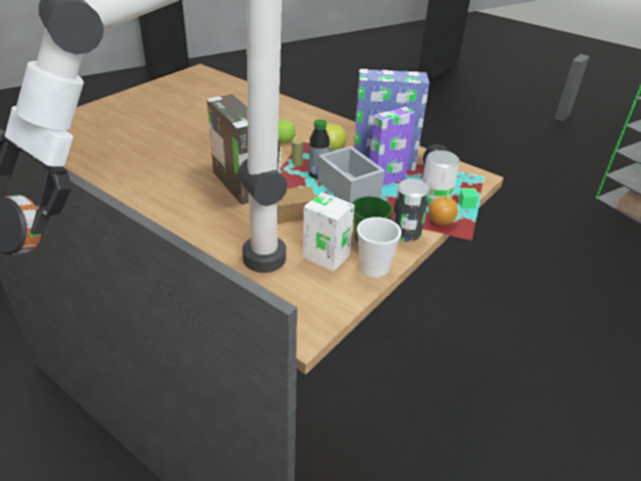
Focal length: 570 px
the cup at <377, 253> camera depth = 1.07 meters
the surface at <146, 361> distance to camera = 1.25 meters
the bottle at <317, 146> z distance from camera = 1.34 meters
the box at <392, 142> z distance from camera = 1.32 meters
